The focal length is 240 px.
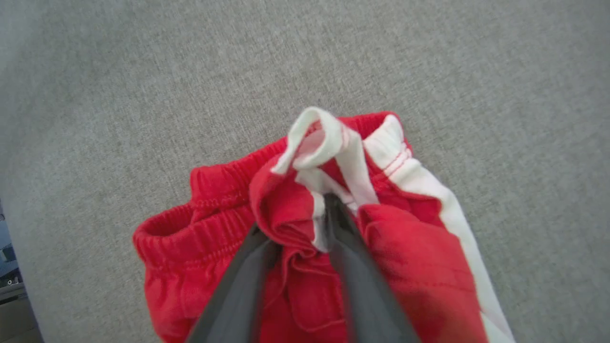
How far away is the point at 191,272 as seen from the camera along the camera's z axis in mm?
94

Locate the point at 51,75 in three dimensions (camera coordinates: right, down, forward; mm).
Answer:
(-165, -62, 144)

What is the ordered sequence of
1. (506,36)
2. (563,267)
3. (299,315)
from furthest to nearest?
(506,36), (563,267), (299,315)

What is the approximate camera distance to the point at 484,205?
0.390 ft

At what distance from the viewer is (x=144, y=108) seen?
132 millimetres

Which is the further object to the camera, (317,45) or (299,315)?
(317,45)

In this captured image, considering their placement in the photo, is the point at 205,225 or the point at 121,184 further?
the point at 121,184

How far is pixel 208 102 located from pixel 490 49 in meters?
0.165

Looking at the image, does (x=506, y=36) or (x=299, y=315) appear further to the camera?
(x=506, y=36)

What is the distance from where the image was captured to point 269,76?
0.129m

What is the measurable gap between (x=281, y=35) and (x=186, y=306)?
5.52 inches

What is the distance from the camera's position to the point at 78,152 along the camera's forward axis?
0.136 m

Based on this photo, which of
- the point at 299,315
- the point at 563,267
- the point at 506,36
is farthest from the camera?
the point at 506,36

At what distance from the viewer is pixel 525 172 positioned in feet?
0.399

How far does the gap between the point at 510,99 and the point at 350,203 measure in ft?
0.379

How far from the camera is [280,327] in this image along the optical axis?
9.0cm

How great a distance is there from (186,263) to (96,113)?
0.368 ft

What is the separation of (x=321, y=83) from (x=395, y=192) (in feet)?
0.230

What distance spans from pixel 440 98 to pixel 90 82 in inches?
8.11

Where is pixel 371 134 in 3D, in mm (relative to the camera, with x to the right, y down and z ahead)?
(29, -15, 101)

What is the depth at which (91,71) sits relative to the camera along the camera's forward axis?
0.139 m

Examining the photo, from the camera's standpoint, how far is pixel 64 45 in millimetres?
144

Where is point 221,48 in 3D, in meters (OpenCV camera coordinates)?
(-0.047, -0.069, 0.132)
